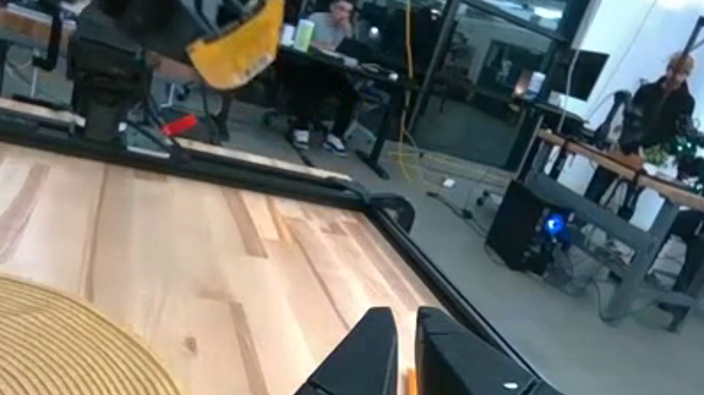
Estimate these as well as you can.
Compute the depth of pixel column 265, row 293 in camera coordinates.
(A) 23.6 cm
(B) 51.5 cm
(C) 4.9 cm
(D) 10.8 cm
B
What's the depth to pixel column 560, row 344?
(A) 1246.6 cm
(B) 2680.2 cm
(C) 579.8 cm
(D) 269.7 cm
D
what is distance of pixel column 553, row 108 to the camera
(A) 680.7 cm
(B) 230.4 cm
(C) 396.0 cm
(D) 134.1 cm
C
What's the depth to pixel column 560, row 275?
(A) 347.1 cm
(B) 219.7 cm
A
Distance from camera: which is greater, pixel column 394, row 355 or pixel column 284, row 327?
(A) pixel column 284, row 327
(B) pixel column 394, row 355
A
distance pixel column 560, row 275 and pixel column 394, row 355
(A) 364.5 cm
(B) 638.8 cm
A
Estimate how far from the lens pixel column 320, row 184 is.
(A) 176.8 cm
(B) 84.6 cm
B
